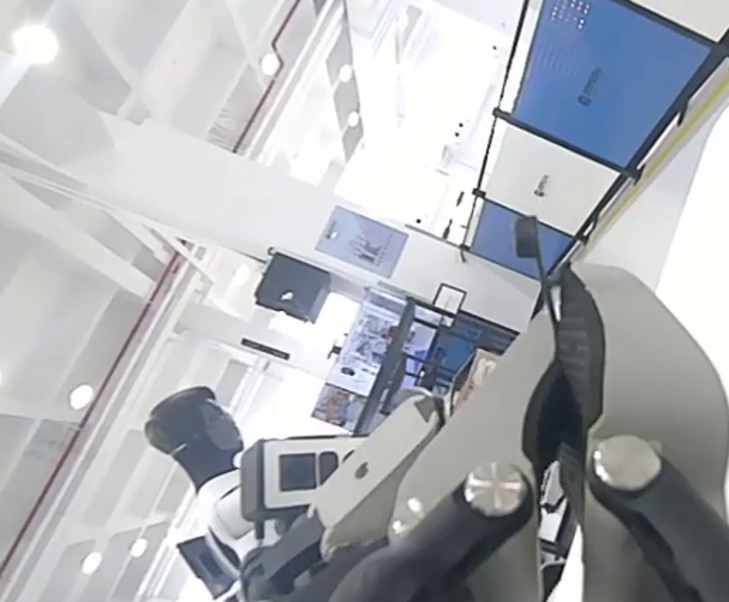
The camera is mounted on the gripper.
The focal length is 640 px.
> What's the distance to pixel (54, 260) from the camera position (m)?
4.919 m
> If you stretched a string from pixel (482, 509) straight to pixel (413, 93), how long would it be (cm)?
628.9 cm
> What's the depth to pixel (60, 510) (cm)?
554.3 cm
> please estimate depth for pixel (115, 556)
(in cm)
638.5 cm
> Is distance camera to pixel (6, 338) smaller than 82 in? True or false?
False
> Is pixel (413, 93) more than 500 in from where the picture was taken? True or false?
False
